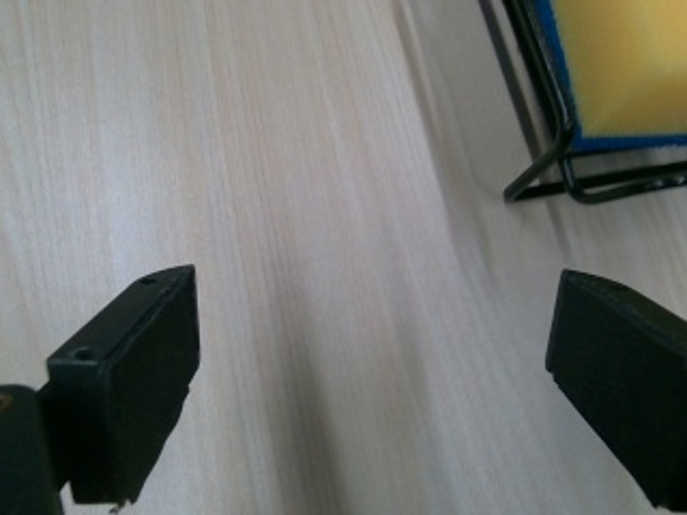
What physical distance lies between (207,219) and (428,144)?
0.080m

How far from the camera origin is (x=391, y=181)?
0.524 ft

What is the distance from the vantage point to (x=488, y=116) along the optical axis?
0.556ft

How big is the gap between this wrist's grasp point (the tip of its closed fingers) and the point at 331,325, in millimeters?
36

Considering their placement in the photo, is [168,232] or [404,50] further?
[404,50]

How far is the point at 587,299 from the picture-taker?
0.079 meters

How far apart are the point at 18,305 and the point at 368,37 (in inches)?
5.88

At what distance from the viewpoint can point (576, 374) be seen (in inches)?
3.23

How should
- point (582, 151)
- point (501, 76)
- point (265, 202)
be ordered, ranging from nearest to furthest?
point (582, 151)
point (265, 202)
point (501, 76)

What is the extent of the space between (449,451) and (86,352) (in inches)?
4.48

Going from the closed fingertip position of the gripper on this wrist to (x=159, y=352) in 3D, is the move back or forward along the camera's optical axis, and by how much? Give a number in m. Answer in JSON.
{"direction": "back", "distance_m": 0.047}

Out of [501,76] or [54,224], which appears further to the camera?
[501,76]

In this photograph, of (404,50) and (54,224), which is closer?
(54,224)

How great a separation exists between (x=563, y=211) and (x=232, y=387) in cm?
12.4

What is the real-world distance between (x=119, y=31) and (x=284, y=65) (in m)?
0.061

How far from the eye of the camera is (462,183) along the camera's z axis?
0.162 m

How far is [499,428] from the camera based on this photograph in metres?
0.143

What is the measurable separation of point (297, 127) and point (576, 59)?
0.282ft

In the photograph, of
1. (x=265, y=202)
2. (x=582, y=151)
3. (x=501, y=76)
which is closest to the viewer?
(x=582, y=151)

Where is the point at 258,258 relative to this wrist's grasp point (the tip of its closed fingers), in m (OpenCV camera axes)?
(-0.032, -0.008, 0.036)

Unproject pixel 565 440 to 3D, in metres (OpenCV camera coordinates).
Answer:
(0.067, 0.056, 0.143)

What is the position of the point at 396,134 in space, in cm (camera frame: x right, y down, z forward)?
(1.8, -4.3, 16.4)

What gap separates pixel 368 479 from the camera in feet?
0.444

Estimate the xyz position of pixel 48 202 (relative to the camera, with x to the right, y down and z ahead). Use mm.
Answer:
(-95, -18, 146)

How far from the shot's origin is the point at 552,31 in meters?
0.131

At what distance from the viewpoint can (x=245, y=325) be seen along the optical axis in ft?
0.468

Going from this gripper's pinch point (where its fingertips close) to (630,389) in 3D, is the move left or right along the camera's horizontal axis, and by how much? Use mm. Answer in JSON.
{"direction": "right", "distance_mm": 38}
